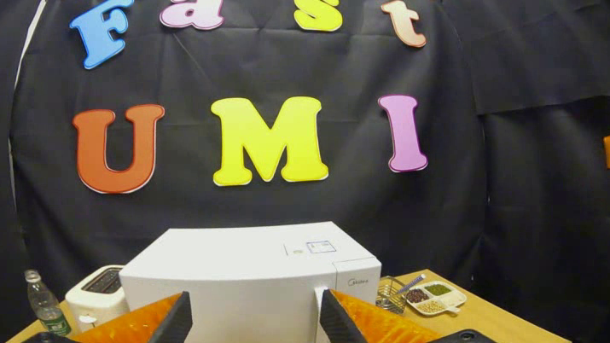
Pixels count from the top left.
- What's the as-the-crow-flies distance from the spot at 274,65 to the white toaster seen at 95,294?
- 90.7cm
- With the white microwave oven seen at 240,299 as zero, what's the depth of the spot at 399,224?
- 58.0cm
- Quick sanity check: the white toaster seen at 95,294 more than 79cm out from the camera?
- No
